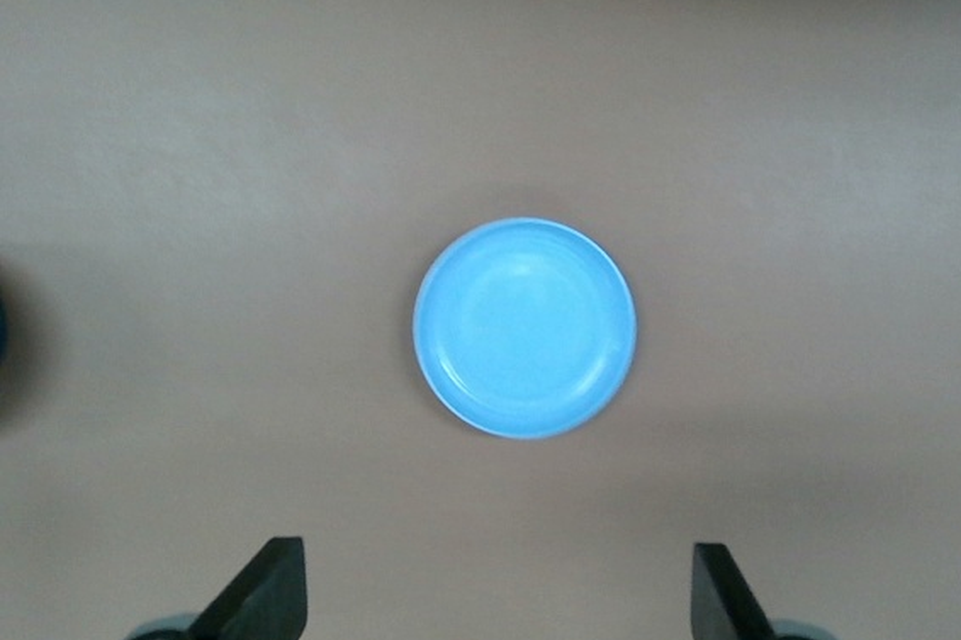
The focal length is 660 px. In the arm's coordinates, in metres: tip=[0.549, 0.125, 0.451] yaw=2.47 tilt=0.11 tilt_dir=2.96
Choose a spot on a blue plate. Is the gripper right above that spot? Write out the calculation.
Blue plate: at (527, 325)
Going straight down, the gripper lands at: (486, 349)
Gap right in the image ≈ 0.037 m
Gap up in the image ≈ 0.021 m
Image right, in the arm's axes = (cos(yaw), sin(yaw)) = (cos(2.47), sin(2.47)) = (-0.783, 0.622)
Image up, in the arm's axes = (-sin(yaw), cos(yaw)) = (-0.622, -0.783)
Move = gap right × image right + gap up × image up = 0.037 × (-0.783, 0.622) + 0.021 × (-0.622, -0.783) = (-0.042, 0.007) m
New position = tip + move = (0.549, 0.125) + (-0.042, 0.007) = (0.507, 0.132) m
Distance to move = √((-0.042)² + 0.007²) = 0.043 m
Lined up (within 0.02 m)? 0.043 ≥ 0.02, so no
